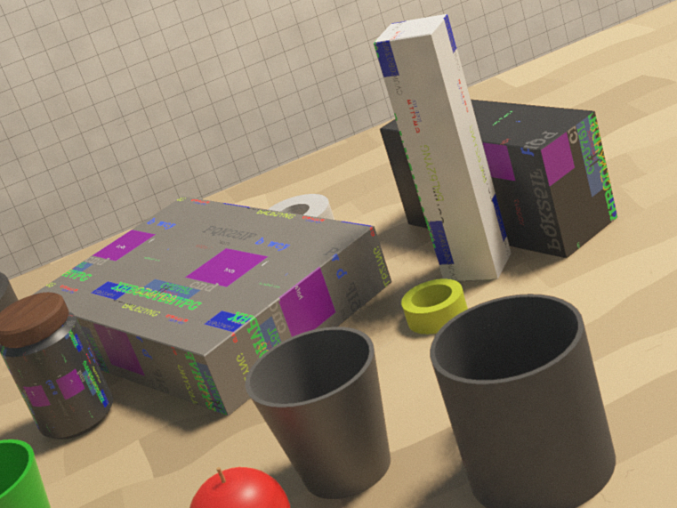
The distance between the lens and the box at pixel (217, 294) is 92 centimeters.
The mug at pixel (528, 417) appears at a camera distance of 64 centimeters.
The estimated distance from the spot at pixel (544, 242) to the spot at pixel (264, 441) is 28 centimeters.
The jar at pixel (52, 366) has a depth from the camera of 87 centimeters.
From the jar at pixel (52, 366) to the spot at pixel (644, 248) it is 45 centimeters.
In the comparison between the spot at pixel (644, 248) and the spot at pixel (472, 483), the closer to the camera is the spot at pixel (472, 483).
